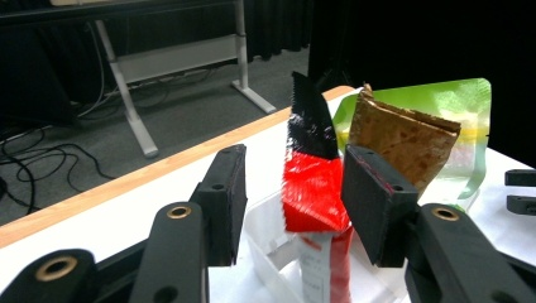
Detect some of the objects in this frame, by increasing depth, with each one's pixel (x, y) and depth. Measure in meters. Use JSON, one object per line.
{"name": "brown snack packet", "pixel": [417, 144], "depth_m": 0.220}
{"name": "green plastic pouch", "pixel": [467, 102], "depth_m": 0.255}
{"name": "white plastic bin", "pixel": [273, 250], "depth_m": 0.327}
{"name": "metal table frame", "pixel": [130, 68], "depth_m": 1.532}

